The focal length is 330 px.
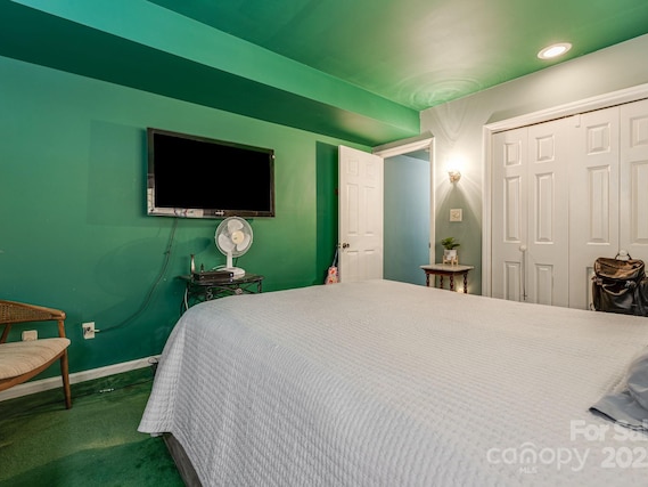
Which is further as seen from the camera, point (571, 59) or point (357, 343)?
point (571, 59)

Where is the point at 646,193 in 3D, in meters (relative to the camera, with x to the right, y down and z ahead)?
(2.42, -0.38, 2.46)

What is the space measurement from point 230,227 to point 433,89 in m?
2.42

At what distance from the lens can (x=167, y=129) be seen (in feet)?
9.24

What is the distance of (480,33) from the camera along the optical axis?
7.82 ft

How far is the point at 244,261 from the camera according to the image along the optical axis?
10.8 ft

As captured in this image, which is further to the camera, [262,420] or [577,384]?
[262,420]

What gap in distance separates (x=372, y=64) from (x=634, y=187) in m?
2.27

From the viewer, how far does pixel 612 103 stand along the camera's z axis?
2.59 metres

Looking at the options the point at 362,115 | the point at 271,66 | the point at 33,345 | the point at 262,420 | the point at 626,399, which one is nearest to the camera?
the point at 626,399

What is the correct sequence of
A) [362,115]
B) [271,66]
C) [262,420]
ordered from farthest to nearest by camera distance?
[362,115] > [271,66] > [262,420]

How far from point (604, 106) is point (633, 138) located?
343 millimetres

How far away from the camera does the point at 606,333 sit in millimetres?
1180

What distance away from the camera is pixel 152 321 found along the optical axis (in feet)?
9.08

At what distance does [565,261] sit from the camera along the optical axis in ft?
9.39

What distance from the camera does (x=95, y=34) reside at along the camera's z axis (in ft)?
6.30

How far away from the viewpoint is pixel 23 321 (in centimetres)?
211

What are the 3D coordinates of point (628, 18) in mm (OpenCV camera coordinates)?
(2080, -1535, 2241)

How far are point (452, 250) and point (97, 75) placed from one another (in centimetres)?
353

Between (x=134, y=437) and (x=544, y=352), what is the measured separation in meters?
1.98

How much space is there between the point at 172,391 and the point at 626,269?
122 inches

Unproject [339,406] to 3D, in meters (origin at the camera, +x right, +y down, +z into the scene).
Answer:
(0.04, 0.39, 0.78)

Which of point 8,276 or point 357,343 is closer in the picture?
point 357,343
